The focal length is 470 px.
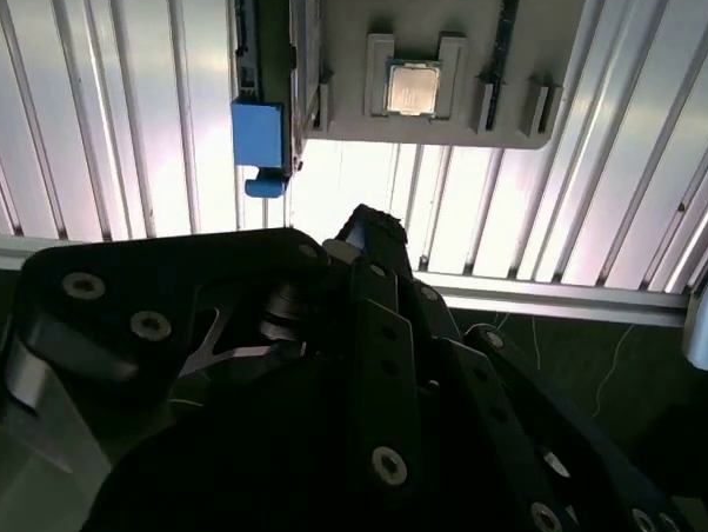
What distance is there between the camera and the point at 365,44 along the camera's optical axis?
31.2cm

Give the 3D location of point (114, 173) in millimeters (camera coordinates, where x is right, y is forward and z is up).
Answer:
(-196, 376, 76)

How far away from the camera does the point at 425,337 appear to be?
0.110 m

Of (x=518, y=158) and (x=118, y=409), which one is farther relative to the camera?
(x=518, y=158)

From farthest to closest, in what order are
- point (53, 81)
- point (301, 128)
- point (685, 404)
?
1. point (685, 404)
2. point (53, 81)
3. point (301, 128)

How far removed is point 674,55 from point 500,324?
1.226m

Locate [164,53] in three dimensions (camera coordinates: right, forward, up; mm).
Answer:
(-135, 326, 151)

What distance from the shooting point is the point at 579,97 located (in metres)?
0.338

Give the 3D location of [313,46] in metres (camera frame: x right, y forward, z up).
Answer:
(-0.022, 0.252, 0.119)

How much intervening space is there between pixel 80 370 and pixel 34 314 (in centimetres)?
1.0

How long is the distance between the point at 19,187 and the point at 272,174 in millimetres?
306

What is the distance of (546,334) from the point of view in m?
1.494

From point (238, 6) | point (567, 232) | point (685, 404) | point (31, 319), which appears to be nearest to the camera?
point (31, 319)

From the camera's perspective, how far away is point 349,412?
7.1 cm

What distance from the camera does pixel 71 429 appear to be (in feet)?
0.223

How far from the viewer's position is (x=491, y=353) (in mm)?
114

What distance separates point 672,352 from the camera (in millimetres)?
1514

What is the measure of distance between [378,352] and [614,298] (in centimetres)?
41.5

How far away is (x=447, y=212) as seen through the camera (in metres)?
0.389

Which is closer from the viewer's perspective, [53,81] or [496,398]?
[496,398]

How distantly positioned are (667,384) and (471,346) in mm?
1828

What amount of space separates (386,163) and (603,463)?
304 millimetres

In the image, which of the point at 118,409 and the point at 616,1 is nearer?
the point at 118,409
